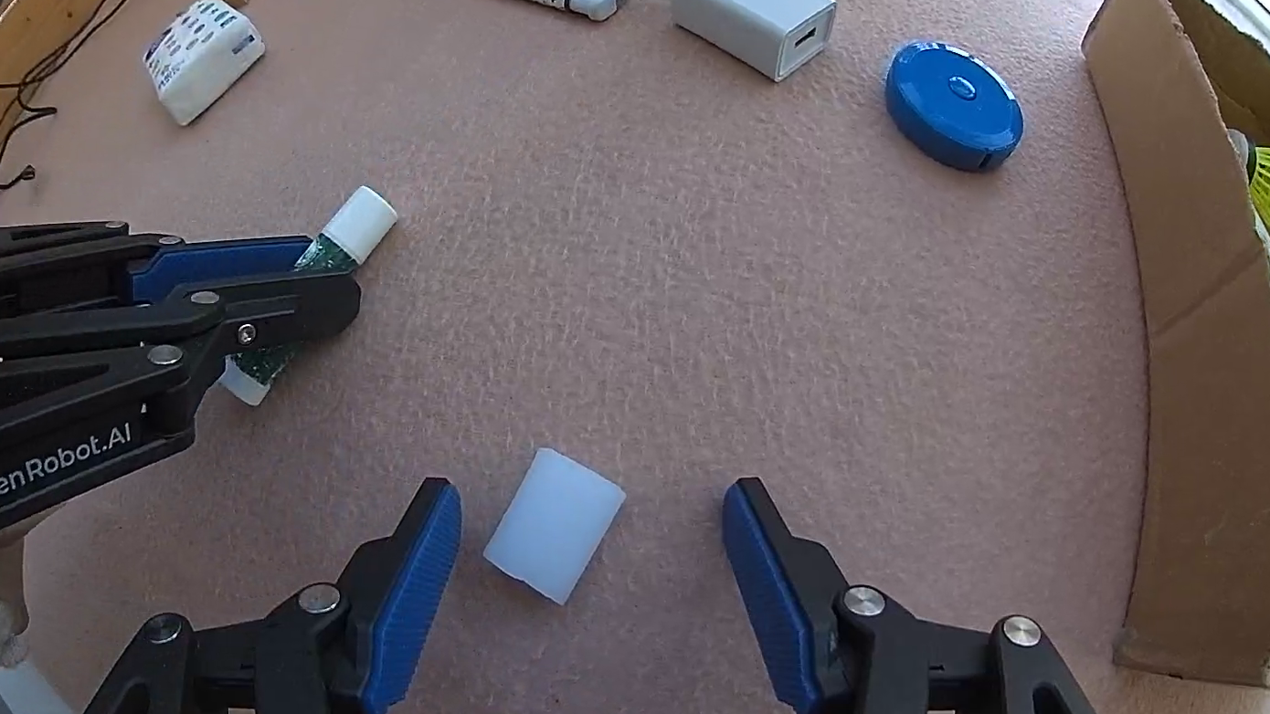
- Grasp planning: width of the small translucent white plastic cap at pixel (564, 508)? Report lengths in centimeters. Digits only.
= 2.1
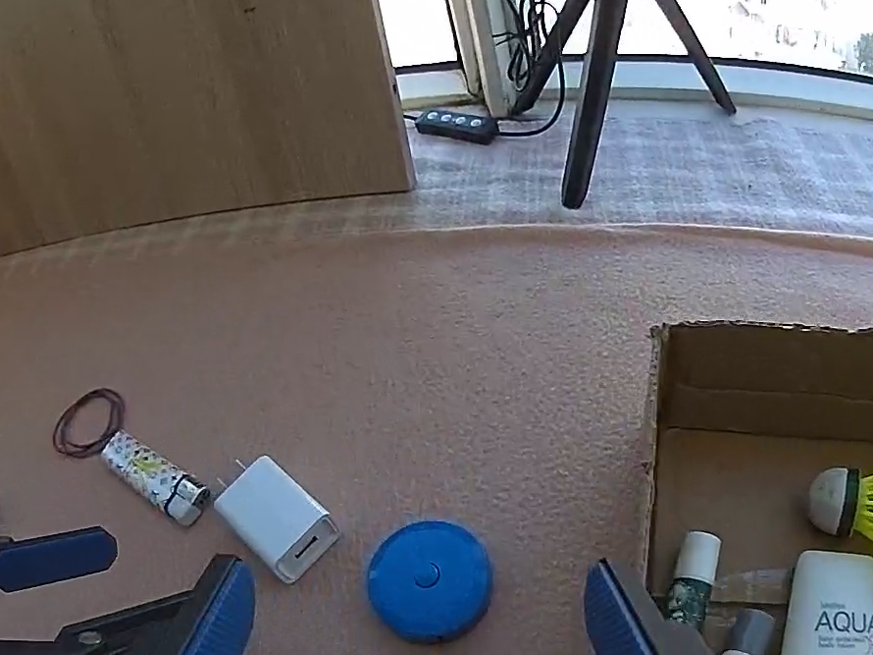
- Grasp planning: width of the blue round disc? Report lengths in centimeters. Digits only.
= 4.9
